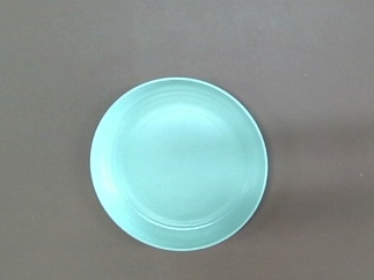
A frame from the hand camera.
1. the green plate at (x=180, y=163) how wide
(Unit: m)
About 0.202m, judging by the image.
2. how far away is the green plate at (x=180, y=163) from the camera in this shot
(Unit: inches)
I'd estimate 20.5in.
